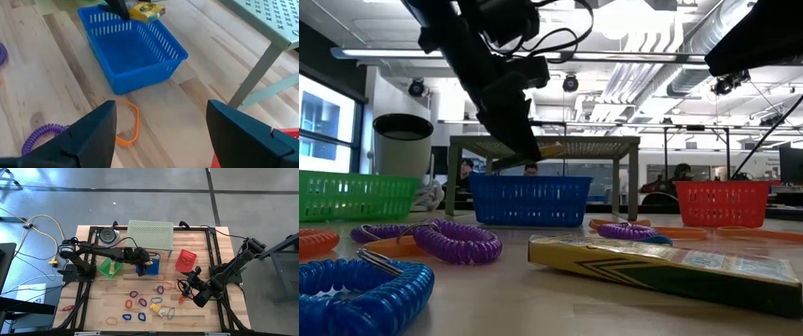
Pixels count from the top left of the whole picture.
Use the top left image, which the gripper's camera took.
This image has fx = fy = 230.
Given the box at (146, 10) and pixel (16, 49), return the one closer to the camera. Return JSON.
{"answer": "box at (146, 10)"}
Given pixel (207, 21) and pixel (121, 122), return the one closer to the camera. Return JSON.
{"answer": "pixel (121, 122)"}
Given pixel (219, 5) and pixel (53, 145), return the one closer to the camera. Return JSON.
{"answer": "pixel (53, 145)"}
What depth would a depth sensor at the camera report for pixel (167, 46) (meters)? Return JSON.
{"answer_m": 0.35}
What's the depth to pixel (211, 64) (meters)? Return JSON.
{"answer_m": 0.40}
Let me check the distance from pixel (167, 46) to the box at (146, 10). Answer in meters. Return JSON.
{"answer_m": 0.07}
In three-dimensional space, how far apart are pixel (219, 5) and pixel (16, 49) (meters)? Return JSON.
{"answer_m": 0.44}
